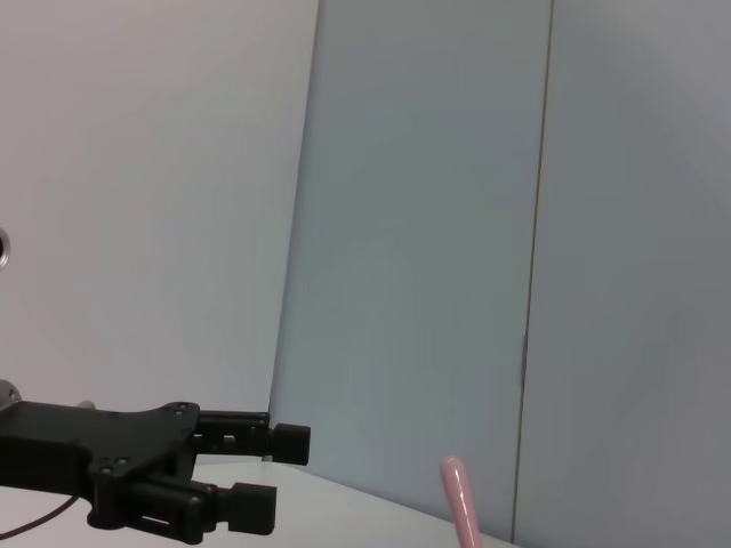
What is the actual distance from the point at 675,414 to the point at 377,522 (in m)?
0.302

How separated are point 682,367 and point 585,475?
0.134 meters

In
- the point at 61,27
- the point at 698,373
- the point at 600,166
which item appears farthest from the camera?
the point at 61,27

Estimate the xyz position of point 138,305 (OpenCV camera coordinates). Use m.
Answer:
(-0.277, 0.035, 0.821)

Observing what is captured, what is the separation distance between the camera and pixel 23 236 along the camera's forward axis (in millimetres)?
729

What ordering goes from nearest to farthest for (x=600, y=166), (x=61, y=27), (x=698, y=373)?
(x=698, y=373) < (x=600, y=166) < (x=61, y=27)

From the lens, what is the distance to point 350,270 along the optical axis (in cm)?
89.2

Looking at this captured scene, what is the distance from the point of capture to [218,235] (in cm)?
89.6

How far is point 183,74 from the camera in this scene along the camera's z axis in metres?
0.852

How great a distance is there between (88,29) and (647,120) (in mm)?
591

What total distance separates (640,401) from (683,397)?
3.8 cm

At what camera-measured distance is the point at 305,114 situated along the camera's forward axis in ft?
3.280

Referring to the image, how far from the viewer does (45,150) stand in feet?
2.429

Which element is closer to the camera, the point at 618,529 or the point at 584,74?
the point at 618,529

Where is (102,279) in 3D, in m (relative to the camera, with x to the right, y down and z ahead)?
(-0.307, 0.004, 0.789)

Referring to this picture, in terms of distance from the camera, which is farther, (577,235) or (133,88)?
(133,88)

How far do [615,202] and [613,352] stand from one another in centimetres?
14.0

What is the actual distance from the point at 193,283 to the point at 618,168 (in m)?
0.517

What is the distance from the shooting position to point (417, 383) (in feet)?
2.593

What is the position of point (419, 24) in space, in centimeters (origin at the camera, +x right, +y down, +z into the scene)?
(5.8, -31.2, 86.5)

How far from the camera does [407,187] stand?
33.13 inches

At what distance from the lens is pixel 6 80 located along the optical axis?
0.710m

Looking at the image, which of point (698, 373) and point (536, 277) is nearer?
point (698, 373)
